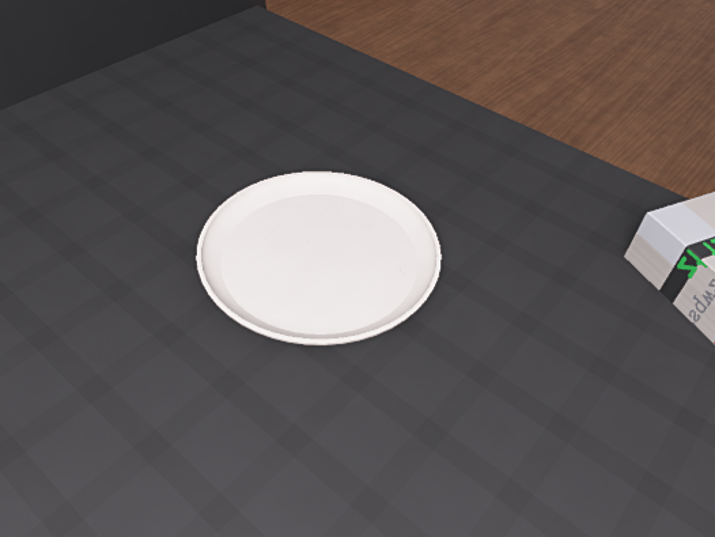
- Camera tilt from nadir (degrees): 44 degrees
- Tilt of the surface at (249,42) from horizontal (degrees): 0 degrees
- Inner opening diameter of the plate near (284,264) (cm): 13.9 centimeters
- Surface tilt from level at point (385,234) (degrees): 0 degrees
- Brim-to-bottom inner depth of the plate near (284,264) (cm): 0.9 centimeters
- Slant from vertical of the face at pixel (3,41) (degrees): 0 degrees
